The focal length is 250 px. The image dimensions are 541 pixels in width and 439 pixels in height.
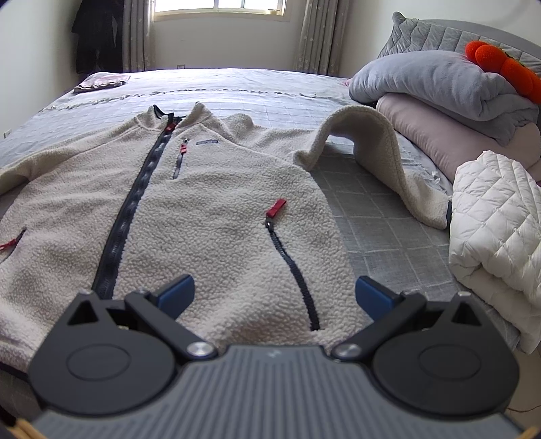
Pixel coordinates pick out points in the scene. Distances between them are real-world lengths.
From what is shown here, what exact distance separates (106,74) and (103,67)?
33.41 inches

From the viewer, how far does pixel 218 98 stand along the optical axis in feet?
2.542

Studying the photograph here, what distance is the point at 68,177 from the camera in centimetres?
34.4

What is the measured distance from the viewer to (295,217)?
321 millimetres

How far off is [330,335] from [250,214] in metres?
0.183

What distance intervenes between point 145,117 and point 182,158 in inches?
9.39

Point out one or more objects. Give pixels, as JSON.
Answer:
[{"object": "white quilted jacket", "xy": [497, 236]}]

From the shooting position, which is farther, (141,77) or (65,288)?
(141,77)

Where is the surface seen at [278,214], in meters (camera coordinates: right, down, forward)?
(0.005, -0.004, 0.327)

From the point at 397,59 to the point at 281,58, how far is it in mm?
1832

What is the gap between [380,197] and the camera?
41.8cm

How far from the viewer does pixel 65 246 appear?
23.1cm

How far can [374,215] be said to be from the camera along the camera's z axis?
37.5 centimetres

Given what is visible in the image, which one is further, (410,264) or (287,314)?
(410,264)

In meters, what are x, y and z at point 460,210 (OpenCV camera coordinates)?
(0.317, -0.013, 0.341)

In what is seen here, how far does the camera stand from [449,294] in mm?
267

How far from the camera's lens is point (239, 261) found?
26.4 centimetres

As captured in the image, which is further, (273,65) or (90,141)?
(273,65)
